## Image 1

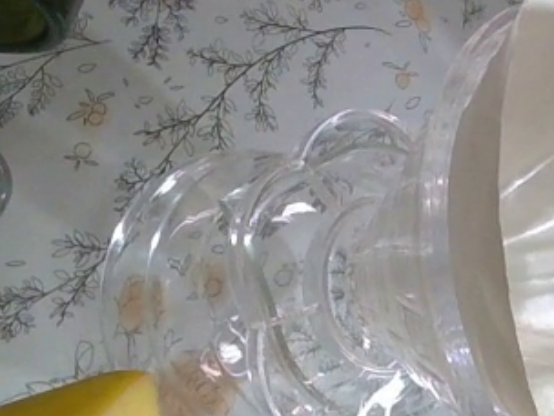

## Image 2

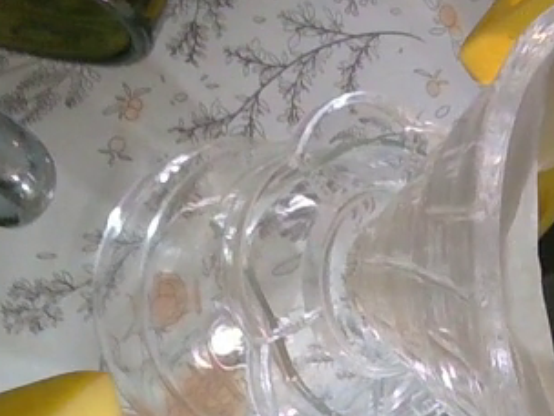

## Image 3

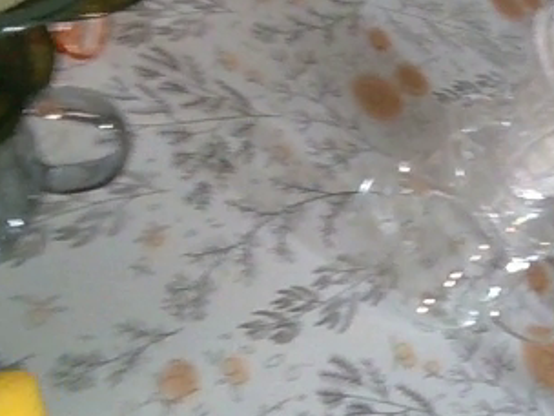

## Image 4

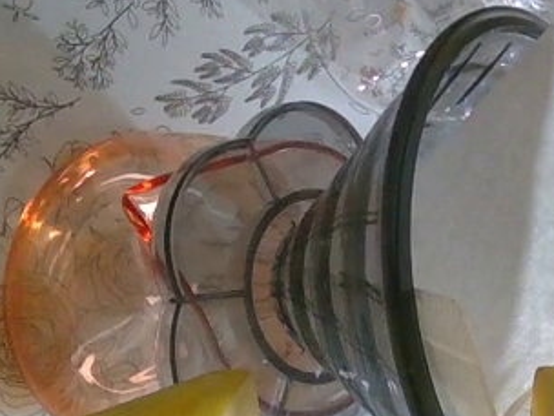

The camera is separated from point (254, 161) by 7 inches.
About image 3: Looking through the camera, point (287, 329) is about 15 inches away.
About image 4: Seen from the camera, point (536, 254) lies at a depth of 4 inches.
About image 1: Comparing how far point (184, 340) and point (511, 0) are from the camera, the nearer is point (184, 340).
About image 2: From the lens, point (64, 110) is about 10 inches away.
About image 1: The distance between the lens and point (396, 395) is 12 inches.
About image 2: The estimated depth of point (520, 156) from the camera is 5 inches.
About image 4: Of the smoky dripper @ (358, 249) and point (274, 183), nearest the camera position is the smoky dripper @ (358, 249).
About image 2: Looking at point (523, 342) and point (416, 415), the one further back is point (416, 415).
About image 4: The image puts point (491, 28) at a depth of 5 inches.
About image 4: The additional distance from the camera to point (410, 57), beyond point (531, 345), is 11 inches.
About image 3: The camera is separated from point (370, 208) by 17 inches.
